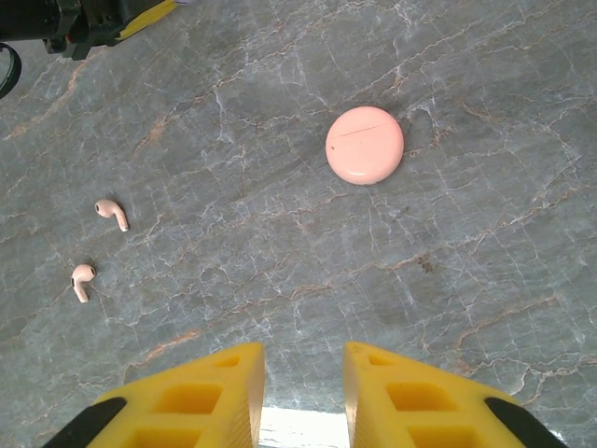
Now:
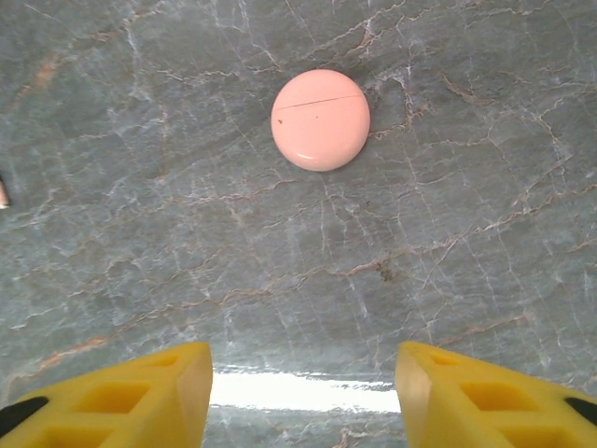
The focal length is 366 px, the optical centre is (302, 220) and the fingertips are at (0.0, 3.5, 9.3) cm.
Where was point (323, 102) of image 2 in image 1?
[365, 130]
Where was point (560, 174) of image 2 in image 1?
[572, 172]
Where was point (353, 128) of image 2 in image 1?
[390, 149]
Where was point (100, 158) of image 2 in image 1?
[195, 188]
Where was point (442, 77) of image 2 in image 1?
[461, 103]
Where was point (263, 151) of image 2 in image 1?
[320, 173]
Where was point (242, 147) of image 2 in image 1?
[303, 172]
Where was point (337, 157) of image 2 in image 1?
[379, 172]
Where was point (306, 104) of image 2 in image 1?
[352, 133]
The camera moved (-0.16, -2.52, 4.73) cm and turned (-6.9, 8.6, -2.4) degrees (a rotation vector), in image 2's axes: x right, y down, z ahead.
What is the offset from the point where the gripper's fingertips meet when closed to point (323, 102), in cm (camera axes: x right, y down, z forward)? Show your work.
Same point in image 1: (365, 130)
Lens distortion: small
With the camera's turn undone = (365, 130) rotated by (6.9, -8.6, 2.4) degrees = (315, 85)
Parallax in y = 85 − 102 = -17 px
Pixels from centre = 85 − 220 = -135 px
Depth = (focal length × move down − pixels from centre × move ahead) / parallax = (366 × (-2.52) − (-135) × 4.73) / (-17) = (-922.32 − (-638.55)) / (-17) = -283.77 / (-17) = 16.7 cm
Right of the camera = (x − centre x) × depth / focal length = (323 − 302) × 16.7 / 366 = 1.0 cm
Down from the camera = (y − centre y) × depth / focal length = (102 − 220) × 16.7 / 366 = -5.4 cm
Offset = (right, down, depth) − fingertips = (1.0, -5.4, 16.7) − (0.0, 3.5, 9.3) = (1.0, -8.9, 7.4) cm
If I closed now, would that point be between the fingertips? no
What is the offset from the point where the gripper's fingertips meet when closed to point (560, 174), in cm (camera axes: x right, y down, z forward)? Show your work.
Same point in image 1: (572, 172)
Lens distortion: small
With the camera's turn undone = (572, 172) rotated by (6.9, -8.6, 2.4) degrees = (502, 142)
Parallax in x = 502 − 560 = -58 px
Pixels from centre = 502 − 302 = 200 px
Depth = (focal length × move right − pixels from centre × move ahead) / parallax = (366 × (-0.16) − 200 × 4.73) / (-58) = (-58.56 − 946) / (-58) = -1004.56 / (-58) = 17.3 cm
Right of the camera ≈ 12.4 cm
Down from the camera ≈ -2.2 cm
Offset = (right, down, depth) − fingertips = (12.4, -2.2, 17.3) − (0.0, 3.5, 9.3) = (12.4, -5.7, 8.0) cm
If I closed now, would that point be between the fingertips? no
